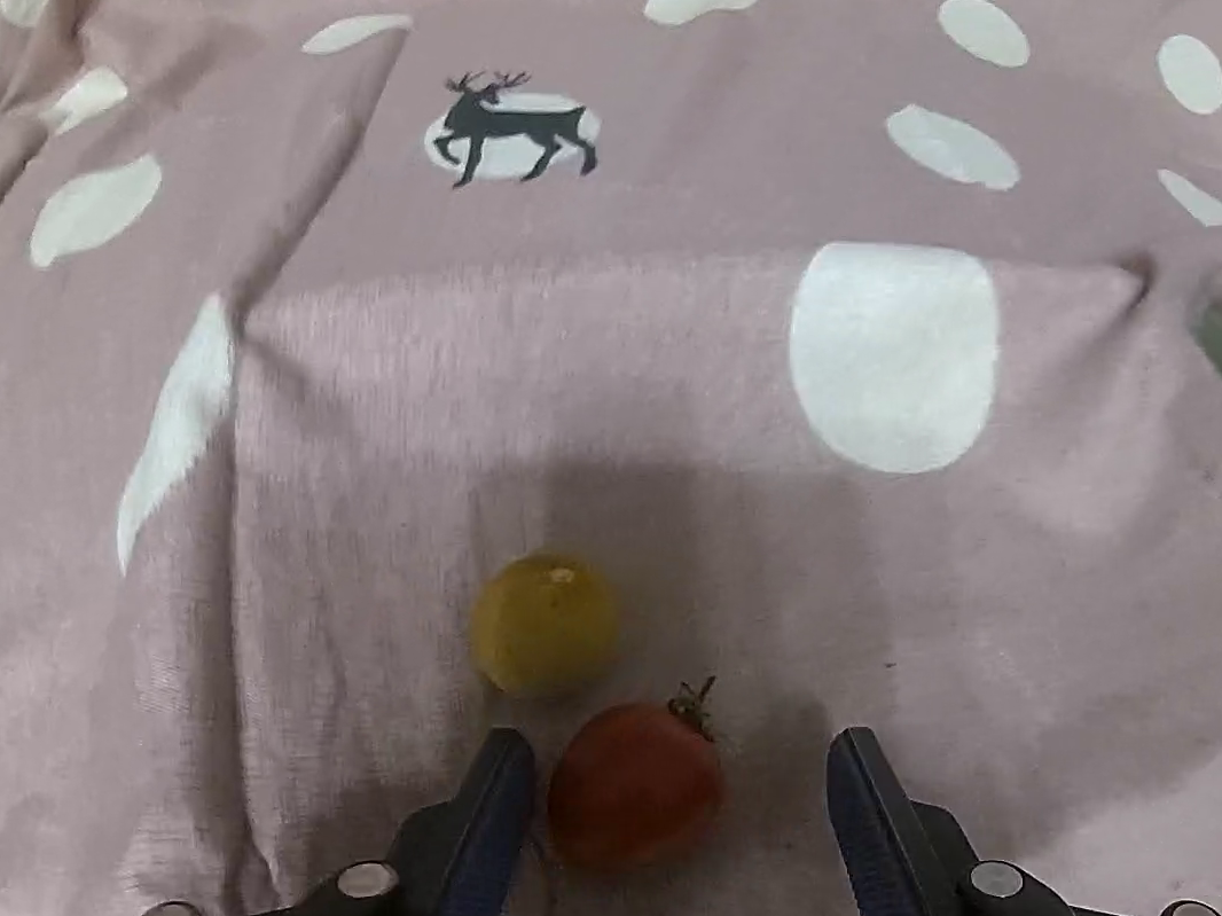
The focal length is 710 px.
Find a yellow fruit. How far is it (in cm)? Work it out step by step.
Location: (546, 624)
Edge pixels: (469, 625), (620, 625)
Apparent span = 620 - 469 = 151 px
Actual span ≈ 2.8 cm
Distance from the camera = focal length * actual span / apparent span = 710 * 2.8 / 151 = 13.2 cm
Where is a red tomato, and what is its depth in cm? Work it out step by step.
Location: (636, 784)
Edge pixels: (546, 803), (719, 760)
Apparent span = sqrt((719 - 546)^2 + (803 - 760)^2) = 178 px
Actual span ≈ 2.9 cm
Distance from the camera = focal length * actual span / apparent span = 710 * 2.9 / 178 = 11.6 cm
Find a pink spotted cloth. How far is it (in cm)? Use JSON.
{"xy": [577, 328], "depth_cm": 15.2}
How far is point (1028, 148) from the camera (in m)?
0.288
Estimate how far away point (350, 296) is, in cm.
14.0
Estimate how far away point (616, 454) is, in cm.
15.4
